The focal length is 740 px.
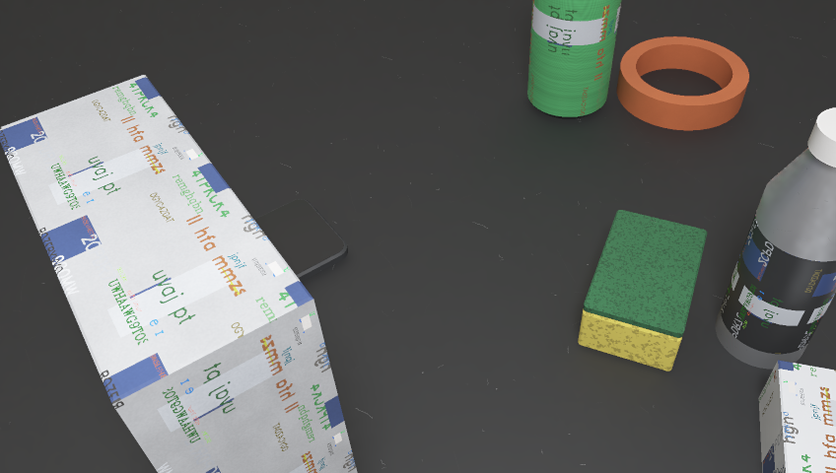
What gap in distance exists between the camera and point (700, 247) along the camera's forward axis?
0.445 metres

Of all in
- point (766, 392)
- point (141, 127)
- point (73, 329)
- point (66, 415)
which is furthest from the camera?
point (73, 329)

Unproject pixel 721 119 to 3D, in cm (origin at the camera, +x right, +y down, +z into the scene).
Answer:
(24.0, -9.3, 58.4)

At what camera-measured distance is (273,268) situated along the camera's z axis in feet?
0.741

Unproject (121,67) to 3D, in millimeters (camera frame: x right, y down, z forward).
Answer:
(-282, -161, 702)

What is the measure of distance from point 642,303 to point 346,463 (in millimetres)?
210

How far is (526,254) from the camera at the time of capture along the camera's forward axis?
1.649 feet

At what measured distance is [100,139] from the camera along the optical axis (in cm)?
27.7

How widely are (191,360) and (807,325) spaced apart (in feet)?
1.111

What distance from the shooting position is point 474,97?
63.4 centimetres

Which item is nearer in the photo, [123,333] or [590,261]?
[123,333]

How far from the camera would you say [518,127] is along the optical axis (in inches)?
23.67

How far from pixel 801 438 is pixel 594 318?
119mm

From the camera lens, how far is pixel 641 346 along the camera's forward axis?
16.69 inches

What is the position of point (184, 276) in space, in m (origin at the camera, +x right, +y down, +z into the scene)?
(-0.071, 0.012, 0.226)

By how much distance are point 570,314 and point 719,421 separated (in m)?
0.105

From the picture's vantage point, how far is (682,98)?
57.6 cm

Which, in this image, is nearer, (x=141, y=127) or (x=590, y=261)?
(x=141, y=127)

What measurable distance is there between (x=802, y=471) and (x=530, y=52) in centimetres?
36.7

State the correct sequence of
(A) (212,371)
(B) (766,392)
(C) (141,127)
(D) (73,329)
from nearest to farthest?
(A) (212,371)
(C) (141,127)
(B) (766,392)
(D) (73,329)

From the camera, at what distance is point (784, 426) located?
361mm

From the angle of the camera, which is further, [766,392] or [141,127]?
[766,392]

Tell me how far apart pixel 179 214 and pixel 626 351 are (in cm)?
28.5
